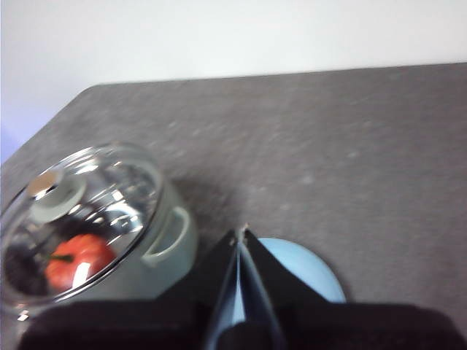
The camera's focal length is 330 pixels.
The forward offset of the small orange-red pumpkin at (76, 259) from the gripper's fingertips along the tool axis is 22.0 centimetres.
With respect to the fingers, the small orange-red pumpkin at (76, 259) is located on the left.
